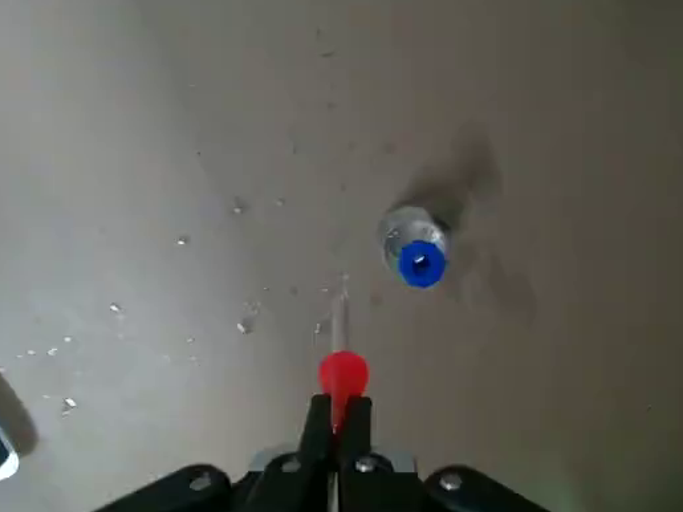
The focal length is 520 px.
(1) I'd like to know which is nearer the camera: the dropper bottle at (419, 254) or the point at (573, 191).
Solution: That would be the dropper bottle at (419, 254).
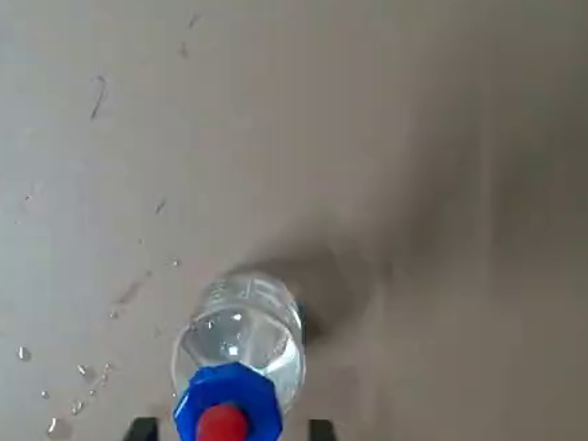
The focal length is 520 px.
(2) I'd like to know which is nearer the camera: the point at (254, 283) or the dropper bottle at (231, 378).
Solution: That would be the dropper bottle at (231, 378).
